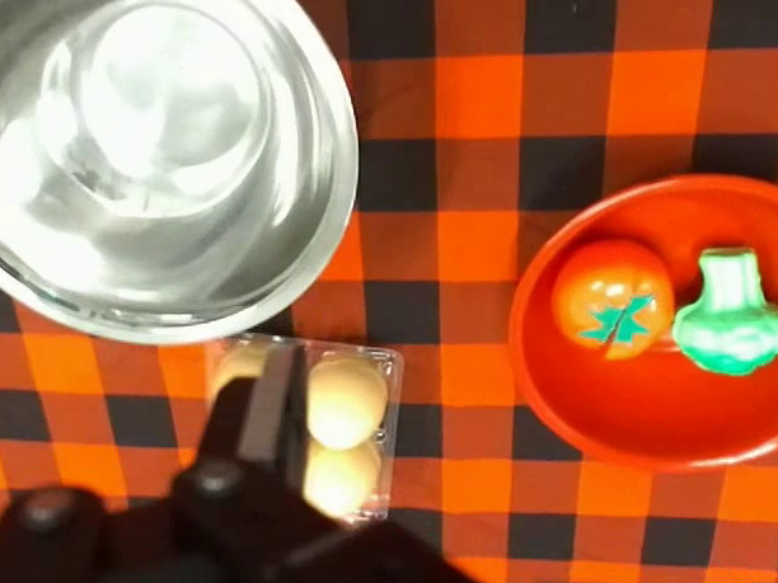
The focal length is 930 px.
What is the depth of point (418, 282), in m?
0.496
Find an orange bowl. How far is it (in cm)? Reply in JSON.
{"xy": [662, 415], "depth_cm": 49.5}
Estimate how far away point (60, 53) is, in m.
0.436
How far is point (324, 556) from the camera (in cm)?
9.4
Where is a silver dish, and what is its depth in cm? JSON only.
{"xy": [120, 94], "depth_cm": 45.2}
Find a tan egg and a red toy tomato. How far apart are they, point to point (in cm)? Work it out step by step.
Tan egg: pixel (346, 377), depth ≈ 47.8 cm
Red toy tomato: pixel (612, 295), depth ≈ 44.0 cm
Offset in the image plane ≈ 13.4 cm
Depth offset = 47.8 - 44.0 = 3.8 cm
Straight-line distance = sqrt(offset in the image plane^2 + depth offset^2) = sqrt(13.4^2 + 3.8^2) = 13.9 cm
